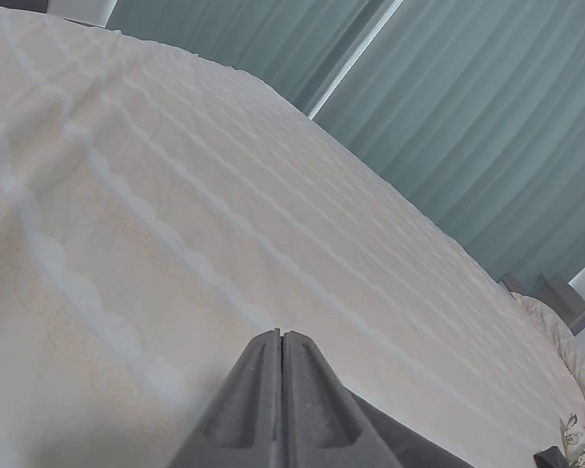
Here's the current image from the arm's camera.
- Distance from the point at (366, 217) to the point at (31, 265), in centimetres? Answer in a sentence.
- In the real scene, the point at (31, 265) and the point at (366, 217) are separated by 49.5 cm, point to point.
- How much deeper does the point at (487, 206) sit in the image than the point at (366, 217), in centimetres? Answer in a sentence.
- Compared with the point at (366, 217), the point at (487, 206) is farther from the lens by 75.1 cm.
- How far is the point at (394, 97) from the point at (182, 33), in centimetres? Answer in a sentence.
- The straight-line distance between the point at (394, 97) and the point at (182, 33) is 124.8 cm.
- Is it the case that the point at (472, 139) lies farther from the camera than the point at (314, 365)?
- yes
